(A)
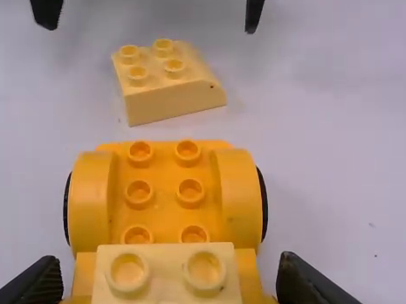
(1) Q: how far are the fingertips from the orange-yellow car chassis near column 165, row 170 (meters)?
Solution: 0.032
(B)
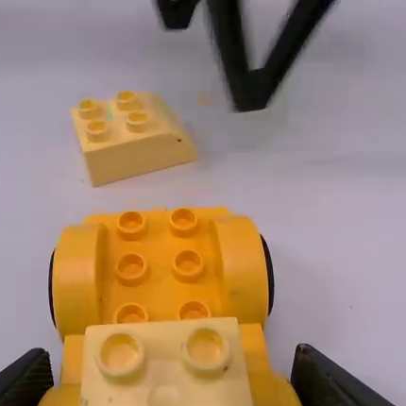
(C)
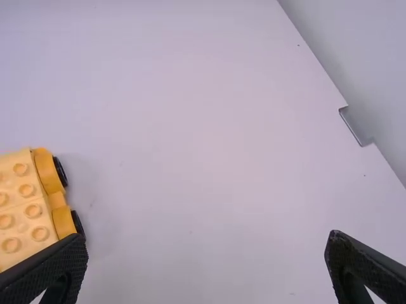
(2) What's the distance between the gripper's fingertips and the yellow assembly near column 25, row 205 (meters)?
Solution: 0.139
